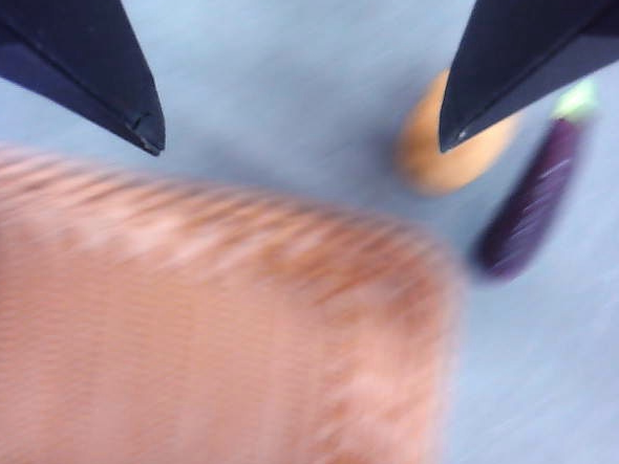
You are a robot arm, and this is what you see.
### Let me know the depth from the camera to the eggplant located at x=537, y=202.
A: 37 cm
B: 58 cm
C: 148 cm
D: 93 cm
A

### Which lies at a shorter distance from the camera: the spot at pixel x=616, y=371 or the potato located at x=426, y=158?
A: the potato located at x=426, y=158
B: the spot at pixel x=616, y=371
A

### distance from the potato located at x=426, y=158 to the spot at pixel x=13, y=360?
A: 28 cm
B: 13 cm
A

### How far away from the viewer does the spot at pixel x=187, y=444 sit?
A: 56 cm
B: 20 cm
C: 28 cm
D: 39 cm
C

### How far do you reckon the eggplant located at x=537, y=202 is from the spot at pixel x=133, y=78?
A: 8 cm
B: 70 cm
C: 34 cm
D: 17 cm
C

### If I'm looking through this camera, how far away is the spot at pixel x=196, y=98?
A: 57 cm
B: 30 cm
B

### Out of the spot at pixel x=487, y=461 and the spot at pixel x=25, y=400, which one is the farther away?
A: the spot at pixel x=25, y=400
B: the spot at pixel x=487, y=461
B

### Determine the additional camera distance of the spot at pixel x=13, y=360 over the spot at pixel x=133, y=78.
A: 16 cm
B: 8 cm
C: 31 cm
A

